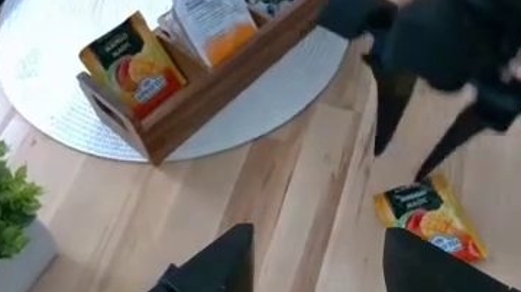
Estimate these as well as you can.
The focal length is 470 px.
Query: What lateral offset separates the wooden tray at (155, 135) from the gripper's fingertips (m)?
Result: left by 0.117
Query: how far ahead of the gripper tips is the wooden tray at (155, 135) along its axis
Measure in m.
Result: 0.273
